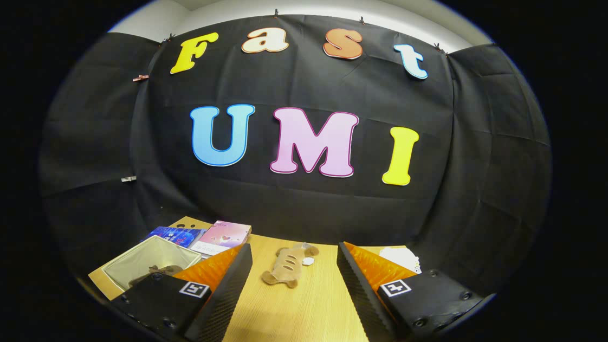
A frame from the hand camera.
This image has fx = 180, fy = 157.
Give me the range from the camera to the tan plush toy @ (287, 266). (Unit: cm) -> The tan plush toy @ (287, 266) sits about 48.5cm away.
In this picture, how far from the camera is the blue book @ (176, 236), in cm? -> About 55.2cm from the camera.
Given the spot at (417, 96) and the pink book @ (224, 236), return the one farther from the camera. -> The spot at (417, 96).
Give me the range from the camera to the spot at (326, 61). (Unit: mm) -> About 667mm from the camera.
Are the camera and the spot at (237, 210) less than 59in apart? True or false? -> true
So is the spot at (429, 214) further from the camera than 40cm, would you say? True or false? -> true
